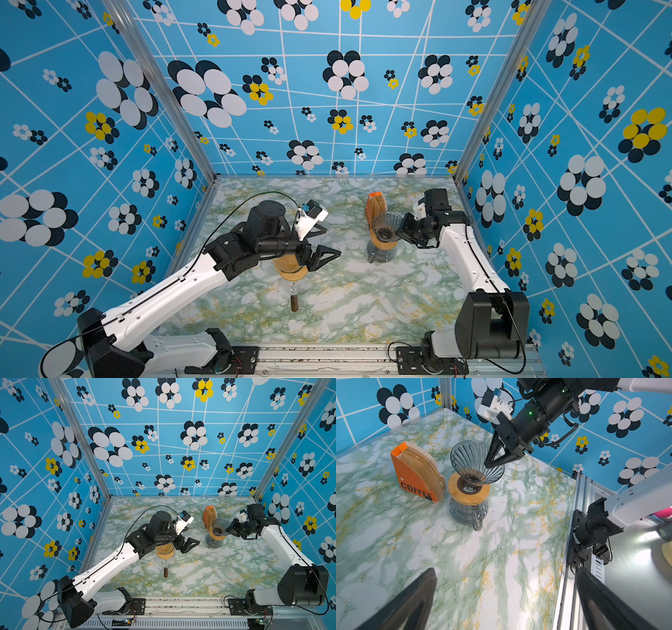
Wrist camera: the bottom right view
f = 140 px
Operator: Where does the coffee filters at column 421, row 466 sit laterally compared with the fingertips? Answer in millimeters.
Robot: Left: 213 mm.
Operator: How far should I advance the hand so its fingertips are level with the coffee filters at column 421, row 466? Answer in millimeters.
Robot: Approx. 305 mm.
